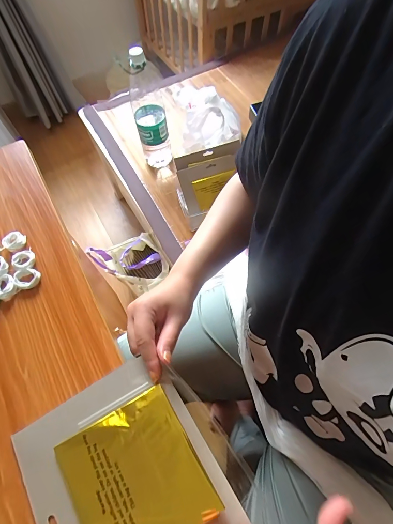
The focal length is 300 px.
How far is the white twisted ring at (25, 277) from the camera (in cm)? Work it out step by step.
Edges: (13, 277), (41, 277)
True size ~ 3.6 cm
Size in pixels = 41 - 13 = 28 px
Depth = focal length * true size / size in pixels = 300 * 3.6 / 28 = 38.6 cm
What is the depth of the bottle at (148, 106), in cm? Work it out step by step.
Edges: (139, 46), (156, 168)
True size ~ 35.1 cm
Size in pixels = sqrt((156 - 139)**2 + (168 - 46)**2) = 123 px
Depth = focal length * true size / size in pixels = 300 * 35.1 / 123 = 85.6 cm
